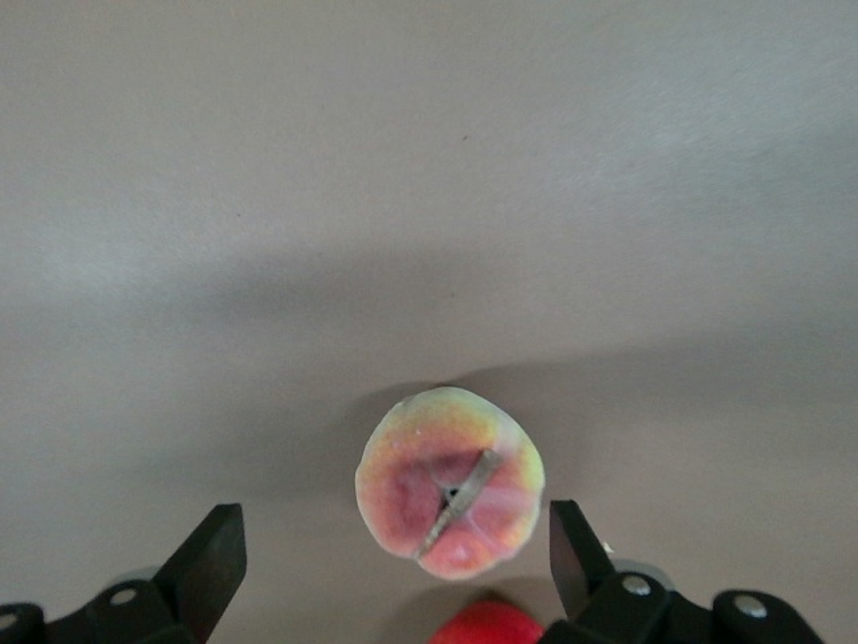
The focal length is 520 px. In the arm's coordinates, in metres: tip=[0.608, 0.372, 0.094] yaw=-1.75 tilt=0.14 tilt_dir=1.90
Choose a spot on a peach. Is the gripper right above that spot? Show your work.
Peach: pixel (451, 475)
Spot straight below the gripper: (416, 457)
Gap right in the image ≈ 0.013 m
Gap up in the image ≈ -0.007 m
Image right, in the arm's axes = (cos(yaw), sin(yaw)) = (cos(-1.75), sin(-1.75)) = (-0.178, -0.984)
Image up, in the arm's axes = (-sin(yaw), cos(yaw)) = (0.984, -0.178)
Move = gap right × image right + gap up × image up = 0.013 × (-0.178, -0.984) + (-0.007) × (0.984, -0.178) = (-0.009, -0.012) m
New position = tip + move = (0.608, 0.372) + (-0.009, -0.012) = (0.599, 0.360) m
Length of the move = √((-0.009)² + (-0.012)²) = 0.015 m
Lined up (within 0.02 m)? 0.015 < 0.02, so yes
